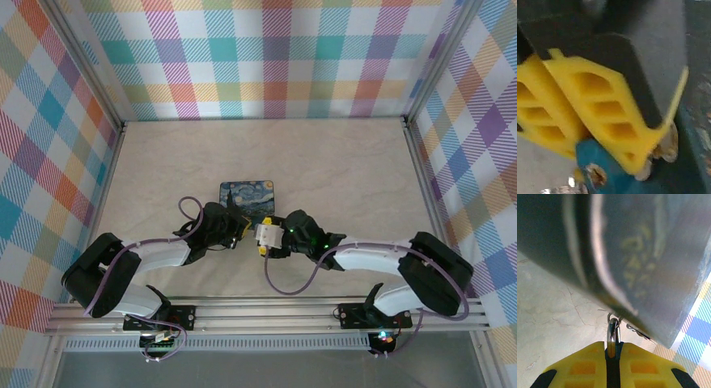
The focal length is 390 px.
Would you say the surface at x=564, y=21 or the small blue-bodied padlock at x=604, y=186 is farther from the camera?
The small blue-bodied padlock at x=604, y=186 is farther.
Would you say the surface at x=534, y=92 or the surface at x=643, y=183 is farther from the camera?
The surface at x=643, y=183 is farther.
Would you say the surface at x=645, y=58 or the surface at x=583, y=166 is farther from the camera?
The surface at x=583, y=166 is farther.
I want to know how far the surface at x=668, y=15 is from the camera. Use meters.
It's 0.118 m away.
